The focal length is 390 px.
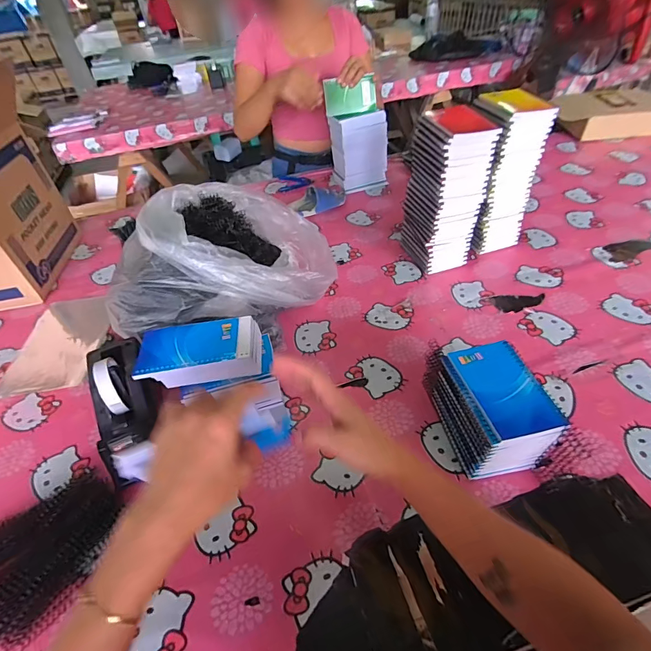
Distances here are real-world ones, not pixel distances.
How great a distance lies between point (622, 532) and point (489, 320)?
0.370 m

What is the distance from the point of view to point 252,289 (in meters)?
0.670

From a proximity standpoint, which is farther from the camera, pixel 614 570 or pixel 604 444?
pixel 604 444

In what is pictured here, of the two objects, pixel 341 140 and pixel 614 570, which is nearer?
pixel 614 570

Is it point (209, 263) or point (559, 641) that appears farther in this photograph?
point (209, 263)

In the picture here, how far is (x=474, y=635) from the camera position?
399 millimetres

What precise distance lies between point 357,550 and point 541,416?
26.4cm

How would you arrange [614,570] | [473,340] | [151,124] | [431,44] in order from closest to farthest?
[614,570] → [473,340] → [151,124] → [431,44]

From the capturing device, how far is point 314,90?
95.1 cm

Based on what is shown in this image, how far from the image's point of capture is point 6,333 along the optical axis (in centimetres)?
83.0

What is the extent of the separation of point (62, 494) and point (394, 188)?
1.044 m

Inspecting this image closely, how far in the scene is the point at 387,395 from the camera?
622mm

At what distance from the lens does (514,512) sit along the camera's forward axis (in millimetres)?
483

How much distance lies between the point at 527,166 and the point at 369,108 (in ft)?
1.638

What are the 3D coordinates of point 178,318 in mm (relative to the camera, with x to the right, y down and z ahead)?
(-235, -11, 624)

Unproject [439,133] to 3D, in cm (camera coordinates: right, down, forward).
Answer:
(18.8, -31.6, 64.2)

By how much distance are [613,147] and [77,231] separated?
1629 millimetres

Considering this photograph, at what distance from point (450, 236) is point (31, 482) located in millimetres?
814

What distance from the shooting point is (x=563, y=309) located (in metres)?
0.725

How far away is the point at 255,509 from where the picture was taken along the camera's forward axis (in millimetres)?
508

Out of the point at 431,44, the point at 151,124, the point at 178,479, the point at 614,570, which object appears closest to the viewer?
the point at 178,479

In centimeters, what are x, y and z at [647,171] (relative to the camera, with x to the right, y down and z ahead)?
(90.8, -43.4, 110.2)

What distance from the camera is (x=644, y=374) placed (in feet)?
2.016
